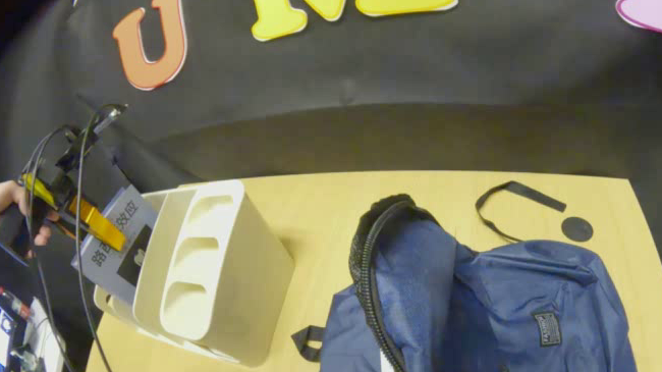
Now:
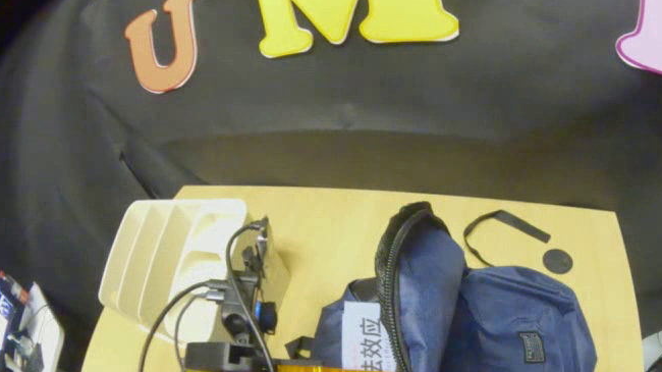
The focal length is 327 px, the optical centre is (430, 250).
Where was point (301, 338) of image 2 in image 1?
[310, 328]
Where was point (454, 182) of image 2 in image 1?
[460, 156]
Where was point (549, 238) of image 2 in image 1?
[565, 207]
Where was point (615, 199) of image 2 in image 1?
[627, 165]
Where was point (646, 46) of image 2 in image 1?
[644, 6]
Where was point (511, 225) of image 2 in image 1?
[525, 196]
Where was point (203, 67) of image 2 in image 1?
[193, 59]
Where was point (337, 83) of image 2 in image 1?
[334, 60]
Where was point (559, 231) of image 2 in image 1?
[574, 200]
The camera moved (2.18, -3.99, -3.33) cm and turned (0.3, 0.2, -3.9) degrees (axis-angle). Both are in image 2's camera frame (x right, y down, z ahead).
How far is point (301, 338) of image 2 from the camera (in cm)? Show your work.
In image 1: (310, 328)
Lens distortion: too large to triangulate
Depth by eye: about 46.8 cm
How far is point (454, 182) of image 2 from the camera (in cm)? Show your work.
In image 1: (460, 156)
Lens distortion: too large to triangulate
Depth by eye: about 60.8 cm
